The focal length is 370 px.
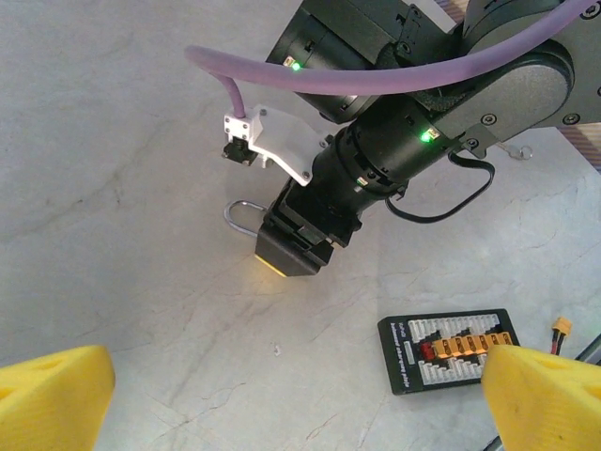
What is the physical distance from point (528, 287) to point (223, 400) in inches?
14.23

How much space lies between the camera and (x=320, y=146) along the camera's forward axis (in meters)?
0.306

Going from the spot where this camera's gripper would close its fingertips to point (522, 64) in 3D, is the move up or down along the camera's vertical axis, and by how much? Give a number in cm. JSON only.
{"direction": "up", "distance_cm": 10.3}

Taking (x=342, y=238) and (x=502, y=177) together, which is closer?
(x=342, y=238)

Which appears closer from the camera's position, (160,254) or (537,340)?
(160,254)

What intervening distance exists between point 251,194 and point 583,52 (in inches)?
11.57

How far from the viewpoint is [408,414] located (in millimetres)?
323

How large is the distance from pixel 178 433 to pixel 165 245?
0.156 m

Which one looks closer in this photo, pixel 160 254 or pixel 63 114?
pixel 160 254

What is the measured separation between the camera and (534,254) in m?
0.455

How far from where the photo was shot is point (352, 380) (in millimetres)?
326

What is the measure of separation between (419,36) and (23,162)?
0.357 m

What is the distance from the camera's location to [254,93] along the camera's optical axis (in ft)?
1.516

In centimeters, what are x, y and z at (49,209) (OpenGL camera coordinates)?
(-22.1, 1.5, -32.8)

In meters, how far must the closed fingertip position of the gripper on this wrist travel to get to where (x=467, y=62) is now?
0.148

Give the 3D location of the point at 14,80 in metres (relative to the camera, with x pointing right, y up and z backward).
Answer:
(-0.295, 0.154, -0.383)

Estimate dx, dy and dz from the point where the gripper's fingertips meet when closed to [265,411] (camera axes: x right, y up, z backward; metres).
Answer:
(-0.025, -0.114, -0.203)

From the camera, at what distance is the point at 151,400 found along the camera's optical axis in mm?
280

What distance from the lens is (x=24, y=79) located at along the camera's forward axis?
1.268 ft

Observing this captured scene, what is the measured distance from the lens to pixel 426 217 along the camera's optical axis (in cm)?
43.6

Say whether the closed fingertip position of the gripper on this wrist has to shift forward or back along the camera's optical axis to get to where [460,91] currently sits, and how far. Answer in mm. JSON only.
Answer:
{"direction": "forward", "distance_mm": 87}

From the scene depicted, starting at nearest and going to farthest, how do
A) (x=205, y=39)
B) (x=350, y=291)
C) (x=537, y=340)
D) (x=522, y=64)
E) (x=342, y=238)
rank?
(x=522, y=64) → (x=342, y=238) → (x=350, y=291) → (x=537, y=340) → (x=205, y=39)

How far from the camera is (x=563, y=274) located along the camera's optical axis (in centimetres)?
45.1

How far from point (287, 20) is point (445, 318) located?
0.476m

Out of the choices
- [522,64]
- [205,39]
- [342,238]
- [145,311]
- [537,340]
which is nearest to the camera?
[522,64]

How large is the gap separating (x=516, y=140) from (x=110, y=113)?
0.561 meters

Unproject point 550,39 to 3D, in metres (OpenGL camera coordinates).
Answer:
(0.106, 0.077, -0.151)
